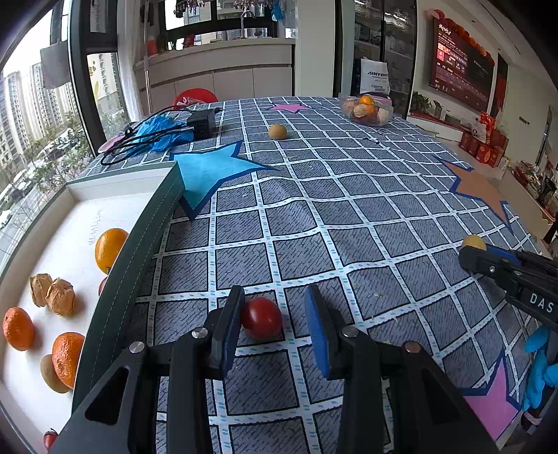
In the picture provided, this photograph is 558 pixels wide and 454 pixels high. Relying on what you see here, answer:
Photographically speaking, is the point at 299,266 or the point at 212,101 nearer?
the point at 299,266

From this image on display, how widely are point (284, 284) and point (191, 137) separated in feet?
0.951

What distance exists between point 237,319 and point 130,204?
18.5cm

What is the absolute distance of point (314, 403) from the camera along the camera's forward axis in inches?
3.26

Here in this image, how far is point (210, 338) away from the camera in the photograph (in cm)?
7.2

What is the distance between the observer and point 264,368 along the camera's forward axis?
9.8cm

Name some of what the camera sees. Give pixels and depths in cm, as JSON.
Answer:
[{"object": "small red tomato", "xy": [262, 318], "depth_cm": 10.0}, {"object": "dark green wall", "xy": [139, 244], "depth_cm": 13.0}]

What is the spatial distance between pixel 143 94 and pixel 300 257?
1.672 m

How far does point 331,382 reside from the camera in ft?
0.295

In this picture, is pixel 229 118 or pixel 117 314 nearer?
pixel 117 314

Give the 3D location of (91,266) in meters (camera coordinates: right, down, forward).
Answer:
(-0.159, 0.025, 0.136)

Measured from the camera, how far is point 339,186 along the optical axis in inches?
8.20

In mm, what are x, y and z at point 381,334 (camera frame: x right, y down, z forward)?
(63, 57, 106)

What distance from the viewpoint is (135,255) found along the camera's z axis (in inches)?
4.88

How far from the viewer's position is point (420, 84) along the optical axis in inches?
62.28

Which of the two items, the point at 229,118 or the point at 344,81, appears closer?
the point at 229,118

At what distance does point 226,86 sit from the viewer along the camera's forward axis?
1212 mm

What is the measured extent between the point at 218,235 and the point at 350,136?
281 millimetres
